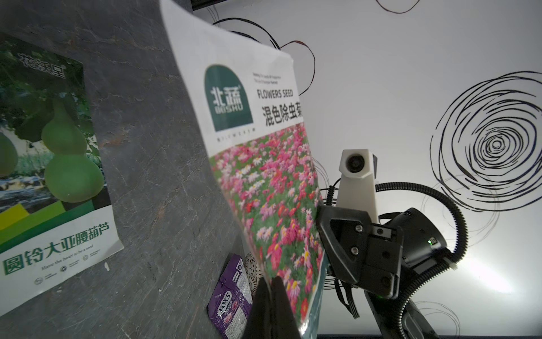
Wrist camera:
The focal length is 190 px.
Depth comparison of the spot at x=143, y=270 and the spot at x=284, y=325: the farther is the spot at x=143, y=270.
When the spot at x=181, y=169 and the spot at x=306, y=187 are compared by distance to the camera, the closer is the spot at x=306, y=187.
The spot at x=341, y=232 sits 0.19 meters from the camera.
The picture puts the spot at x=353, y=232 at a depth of 0.19 meters.
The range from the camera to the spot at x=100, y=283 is 0.18 meters.
